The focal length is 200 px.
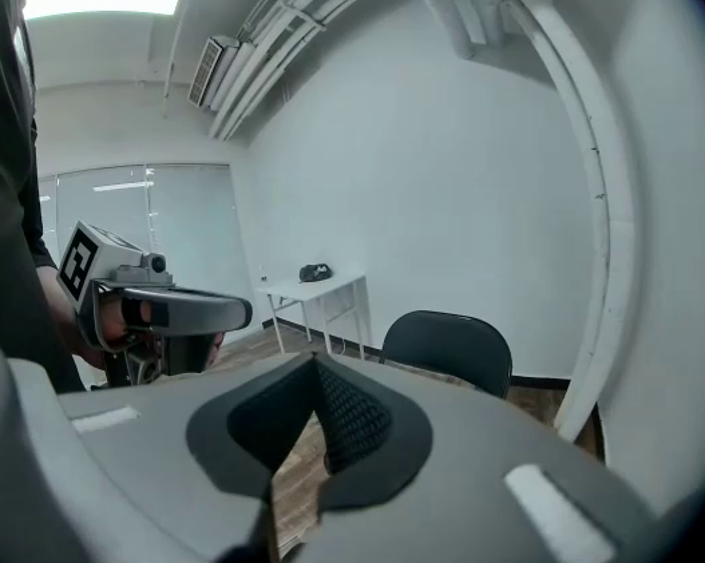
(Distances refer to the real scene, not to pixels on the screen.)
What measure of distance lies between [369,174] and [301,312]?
182.2cm

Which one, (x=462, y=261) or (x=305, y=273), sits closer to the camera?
(x=462, y=261)

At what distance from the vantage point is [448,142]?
1021mm

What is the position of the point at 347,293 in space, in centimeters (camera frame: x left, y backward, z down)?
(4.5, -174.4, 10.4)

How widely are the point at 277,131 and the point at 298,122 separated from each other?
39.2 centimetres

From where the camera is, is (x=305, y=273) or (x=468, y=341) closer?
(x=468, y=341)

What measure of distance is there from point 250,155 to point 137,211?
166.7 cm

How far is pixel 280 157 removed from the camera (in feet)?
6.220

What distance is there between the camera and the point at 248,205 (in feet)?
8.056

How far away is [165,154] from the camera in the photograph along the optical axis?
1.509 m

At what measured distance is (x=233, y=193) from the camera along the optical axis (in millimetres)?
2305

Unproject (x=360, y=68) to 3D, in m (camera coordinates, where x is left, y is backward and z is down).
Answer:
(-0.140, -1.083, -1.629)

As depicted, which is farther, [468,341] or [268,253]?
[268,253]

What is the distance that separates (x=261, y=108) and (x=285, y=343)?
3.004 meters

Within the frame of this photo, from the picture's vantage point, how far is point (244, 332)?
2.585 m

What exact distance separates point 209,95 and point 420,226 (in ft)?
8.455

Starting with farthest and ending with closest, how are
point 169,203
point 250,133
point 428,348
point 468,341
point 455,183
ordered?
point 250,133, point 169,203, point 455,183, point 428,348, point 468,341

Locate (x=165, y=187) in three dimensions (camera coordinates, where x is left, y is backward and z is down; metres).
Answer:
(2.218, -1.620, -1.076)

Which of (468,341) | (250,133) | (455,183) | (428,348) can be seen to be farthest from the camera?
(250,133)

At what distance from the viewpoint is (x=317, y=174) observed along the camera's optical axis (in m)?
1.675

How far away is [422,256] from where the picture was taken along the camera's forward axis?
1.374 metres

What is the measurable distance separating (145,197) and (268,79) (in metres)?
1.939

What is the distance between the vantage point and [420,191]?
123.3 centimetres
